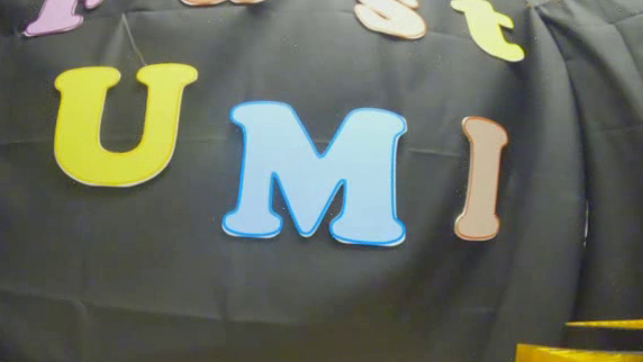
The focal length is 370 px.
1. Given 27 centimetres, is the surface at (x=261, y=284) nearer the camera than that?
Nope
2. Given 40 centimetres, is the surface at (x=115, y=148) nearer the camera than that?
Nope
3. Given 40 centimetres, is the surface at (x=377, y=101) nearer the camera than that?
Nope
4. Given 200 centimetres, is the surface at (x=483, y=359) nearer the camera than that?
Yep
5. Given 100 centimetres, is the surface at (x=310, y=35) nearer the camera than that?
Yep
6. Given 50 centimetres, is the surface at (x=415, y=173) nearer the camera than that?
Nope
